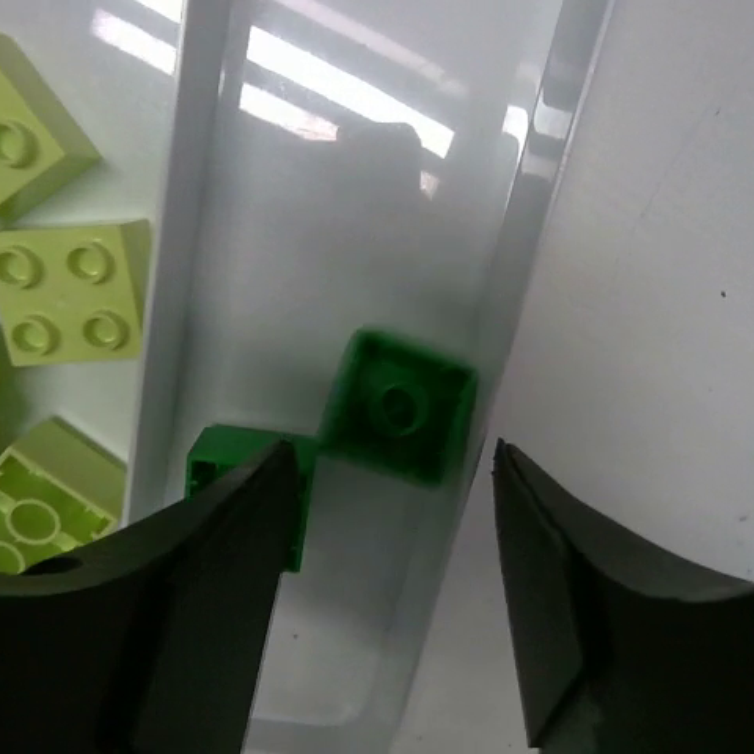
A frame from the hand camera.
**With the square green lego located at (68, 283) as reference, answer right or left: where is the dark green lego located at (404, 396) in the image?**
Right.

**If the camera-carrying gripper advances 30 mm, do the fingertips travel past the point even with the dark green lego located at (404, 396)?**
Yes.

